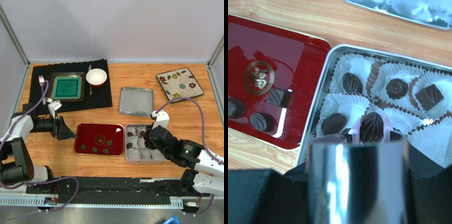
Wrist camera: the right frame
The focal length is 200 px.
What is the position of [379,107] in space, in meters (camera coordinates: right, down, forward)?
(0.050, -0.006, 0.248)

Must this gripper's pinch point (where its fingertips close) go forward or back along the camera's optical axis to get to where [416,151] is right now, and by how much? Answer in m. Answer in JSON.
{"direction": "back", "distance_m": 0.053}

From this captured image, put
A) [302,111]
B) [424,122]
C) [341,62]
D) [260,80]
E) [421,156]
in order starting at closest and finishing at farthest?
[421,156]
[424,122]
[341,62]
[302,111]
[260,80]

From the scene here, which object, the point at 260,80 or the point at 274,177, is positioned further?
the point at 260,80

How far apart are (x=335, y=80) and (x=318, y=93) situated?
0.104ft

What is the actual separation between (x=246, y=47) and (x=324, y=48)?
0.439ft

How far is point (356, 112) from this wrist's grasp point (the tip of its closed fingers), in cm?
12.4

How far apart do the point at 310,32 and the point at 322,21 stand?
0.079 feet

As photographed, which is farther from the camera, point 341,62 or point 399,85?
point 341,62

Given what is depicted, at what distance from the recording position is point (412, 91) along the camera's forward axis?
0.243 metres

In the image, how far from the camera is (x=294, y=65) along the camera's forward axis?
320mm

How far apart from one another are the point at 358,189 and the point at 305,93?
26.0 centimetres

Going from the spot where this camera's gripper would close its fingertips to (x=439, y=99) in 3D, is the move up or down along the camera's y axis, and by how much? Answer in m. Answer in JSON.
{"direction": "up", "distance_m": 0.032}

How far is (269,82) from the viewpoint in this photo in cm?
32.9

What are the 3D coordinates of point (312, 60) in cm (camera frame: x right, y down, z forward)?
(-4.0, -7.8, 31.2)

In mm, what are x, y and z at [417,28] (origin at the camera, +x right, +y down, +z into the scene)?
(110, -120, 273)

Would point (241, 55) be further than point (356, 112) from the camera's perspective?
Yes

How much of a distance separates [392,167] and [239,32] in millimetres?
372

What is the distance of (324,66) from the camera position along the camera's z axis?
248 mm

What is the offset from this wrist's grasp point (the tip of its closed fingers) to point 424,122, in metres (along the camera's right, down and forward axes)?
(0.079, -0.004, 0.082)

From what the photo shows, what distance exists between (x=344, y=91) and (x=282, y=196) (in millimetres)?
229

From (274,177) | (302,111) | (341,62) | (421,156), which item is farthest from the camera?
(302,111)

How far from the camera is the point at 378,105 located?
0.249m

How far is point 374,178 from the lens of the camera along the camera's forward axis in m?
0.062

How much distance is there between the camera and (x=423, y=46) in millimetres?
268

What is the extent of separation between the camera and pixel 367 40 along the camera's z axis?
11.51 inches

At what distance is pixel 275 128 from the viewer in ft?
1.042
